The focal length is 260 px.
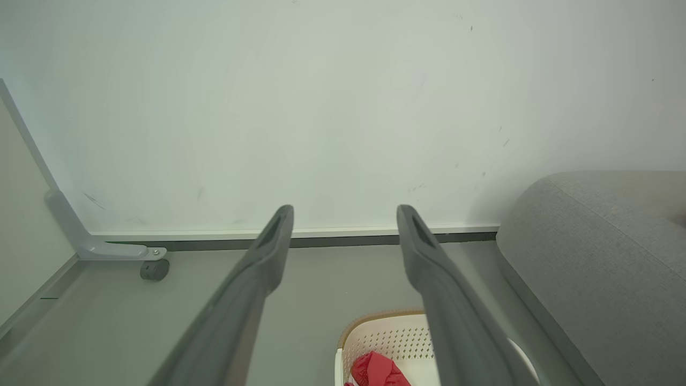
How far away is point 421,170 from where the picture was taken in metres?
0.677

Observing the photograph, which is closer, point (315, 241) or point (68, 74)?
point (68, 74)

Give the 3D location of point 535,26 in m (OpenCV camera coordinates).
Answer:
(0.396, -0.378, 0.518)

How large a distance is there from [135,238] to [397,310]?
0.695 m

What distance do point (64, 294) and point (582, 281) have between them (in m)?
1.118

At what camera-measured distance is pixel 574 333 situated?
0.471 m

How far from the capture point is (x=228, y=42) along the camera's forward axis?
47.7 centimetres

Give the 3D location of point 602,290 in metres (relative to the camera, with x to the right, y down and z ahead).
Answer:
(0.445, 0.148, 0.428)

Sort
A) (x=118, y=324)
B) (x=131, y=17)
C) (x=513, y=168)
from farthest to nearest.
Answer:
(x=513, y=168), (x=118, y=324), (x=131, y=17)

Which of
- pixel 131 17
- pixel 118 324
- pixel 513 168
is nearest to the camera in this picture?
pixel 131 17

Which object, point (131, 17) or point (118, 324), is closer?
point (131, 17)

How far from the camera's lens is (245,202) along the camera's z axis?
0.669m

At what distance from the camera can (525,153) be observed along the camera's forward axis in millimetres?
686

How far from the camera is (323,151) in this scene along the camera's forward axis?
61.9 centimetres

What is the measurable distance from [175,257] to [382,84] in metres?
0.698

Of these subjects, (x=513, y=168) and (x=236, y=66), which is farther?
(x=513, y=168)

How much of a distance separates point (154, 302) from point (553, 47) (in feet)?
3.532

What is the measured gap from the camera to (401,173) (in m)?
0.675

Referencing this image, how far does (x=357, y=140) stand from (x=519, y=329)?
1.941 ft

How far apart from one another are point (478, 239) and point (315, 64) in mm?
706

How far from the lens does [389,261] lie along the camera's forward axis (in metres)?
0.754

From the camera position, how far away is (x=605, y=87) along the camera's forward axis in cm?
60.6

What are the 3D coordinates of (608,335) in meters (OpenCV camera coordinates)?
(0.445, 0.221, 0.414)
